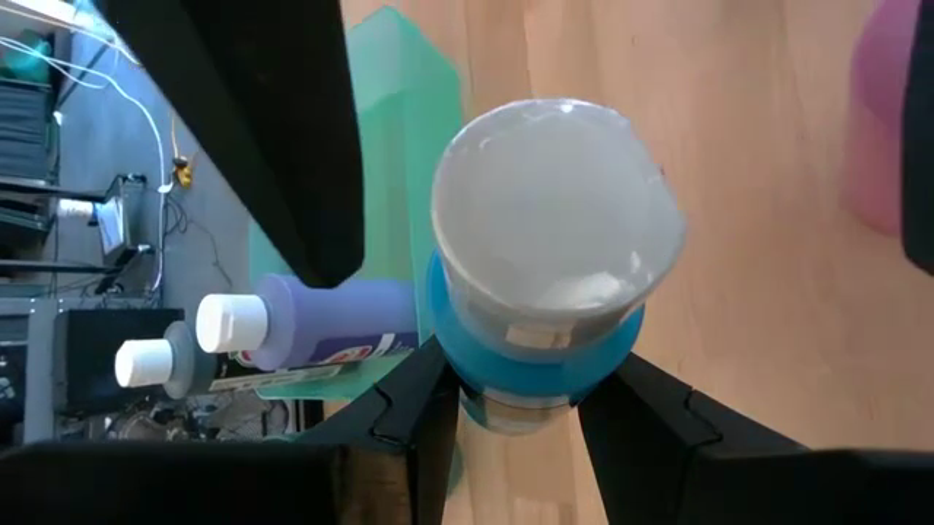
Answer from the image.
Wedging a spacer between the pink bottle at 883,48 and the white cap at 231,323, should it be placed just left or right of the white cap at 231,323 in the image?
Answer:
right
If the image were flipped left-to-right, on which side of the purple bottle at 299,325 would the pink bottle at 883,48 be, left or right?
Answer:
left
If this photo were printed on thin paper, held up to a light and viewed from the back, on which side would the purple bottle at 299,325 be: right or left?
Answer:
right
